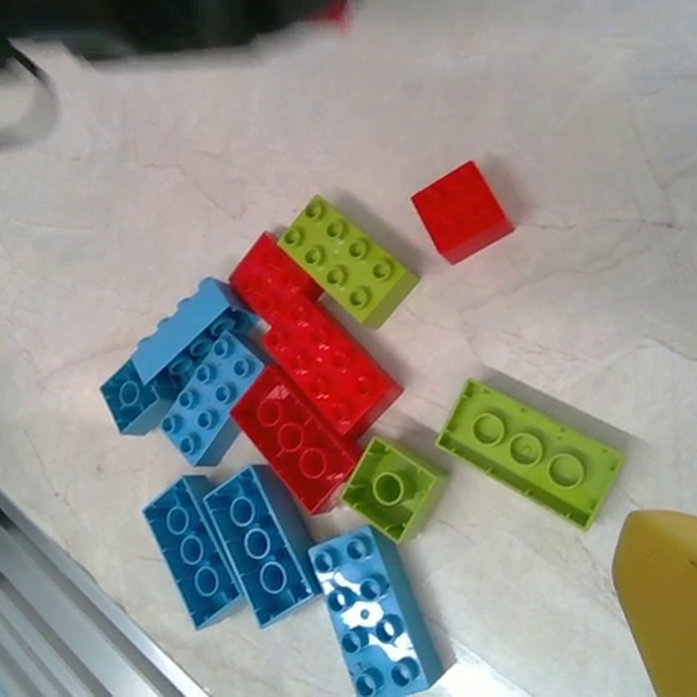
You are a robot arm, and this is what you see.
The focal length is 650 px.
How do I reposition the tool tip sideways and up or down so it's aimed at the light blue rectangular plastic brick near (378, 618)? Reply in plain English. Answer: 3.7 centimeters right and 15.6 centimeters down in the gripper's own frame.
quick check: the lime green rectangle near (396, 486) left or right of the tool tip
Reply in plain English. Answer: Pretty sure it's right.
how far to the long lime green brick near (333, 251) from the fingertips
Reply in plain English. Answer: Roughly 22.1 centimeters.
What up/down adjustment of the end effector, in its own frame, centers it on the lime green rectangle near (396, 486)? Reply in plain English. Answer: The gripper's vertical error to the lime green rectangle near (396, 486), expressed in its own frame, is 11.8 centimeters down.
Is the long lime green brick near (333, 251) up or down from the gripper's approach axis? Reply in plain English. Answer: For pointing at the long lime green brick near (333, 251), the required vertical shift in the gripper's own frame is down.
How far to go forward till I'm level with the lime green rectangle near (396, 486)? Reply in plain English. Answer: The lime green rectangle near (396, 486) is 14.4 centimeters ahead.
